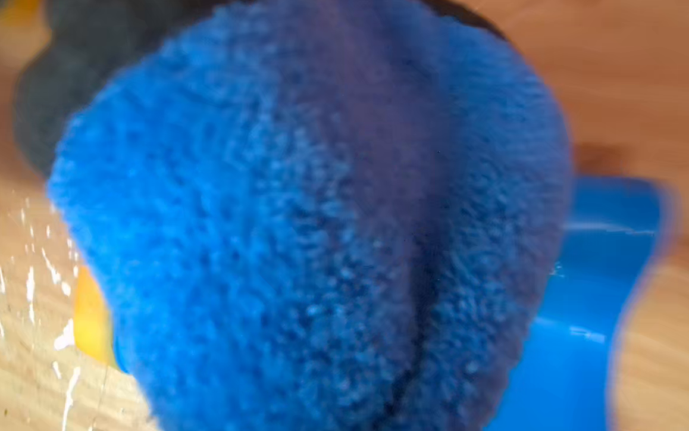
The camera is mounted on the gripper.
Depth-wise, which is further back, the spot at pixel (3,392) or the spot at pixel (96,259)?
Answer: spot at pixel (3,392)
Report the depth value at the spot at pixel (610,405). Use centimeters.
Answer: 22.6
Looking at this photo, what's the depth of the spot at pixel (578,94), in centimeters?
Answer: 22.9
